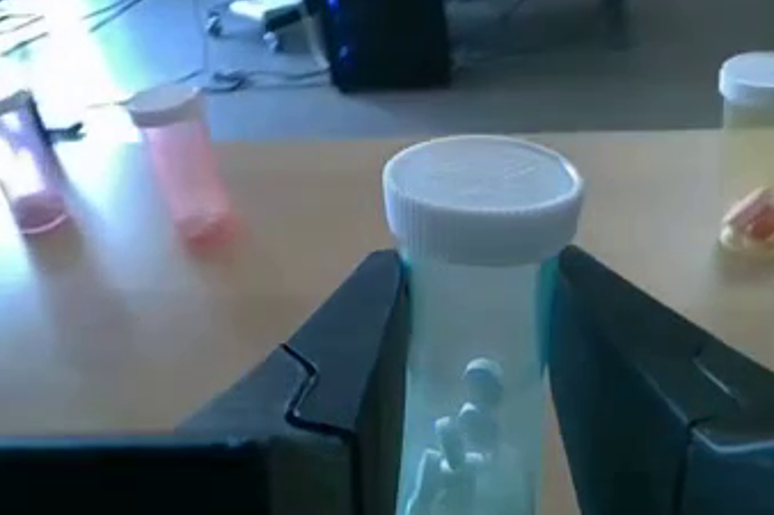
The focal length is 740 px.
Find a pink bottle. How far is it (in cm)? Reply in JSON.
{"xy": [168, 108], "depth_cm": 26.4}
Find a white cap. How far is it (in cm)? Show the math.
Pixel: (482, 193)
Opposite edges: (385, 200), (580, 200)
Span in pixels = 580 − 385 = 195 px
True span ≈ 2.5 cm
Distance from the camera = focal length × true span / span in pixels = 740 × 2.5 / 195 = 9.5 cm
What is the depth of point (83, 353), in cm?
24.6
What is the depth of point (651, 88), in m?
2.626
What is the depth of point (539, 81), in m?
2.798
